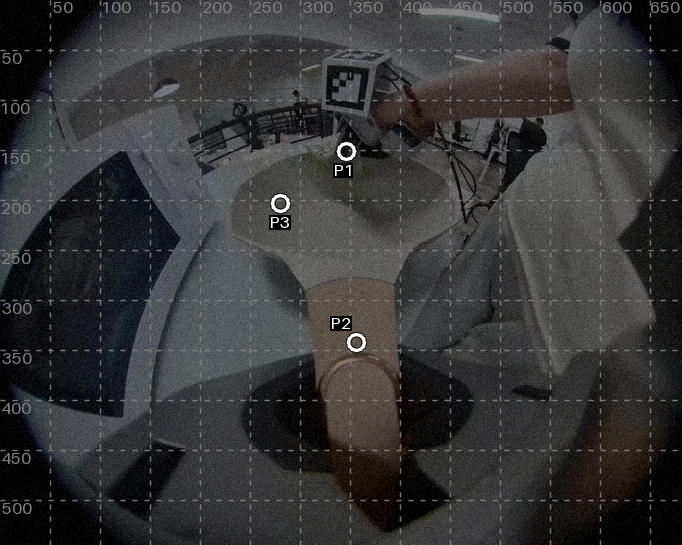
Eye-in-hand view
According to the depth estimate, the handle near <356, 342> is 8cm from the camera.
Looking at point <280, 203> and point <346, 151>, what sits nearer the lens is point <346, 151>.
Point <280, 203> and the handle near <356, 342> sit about 28cm from each other.
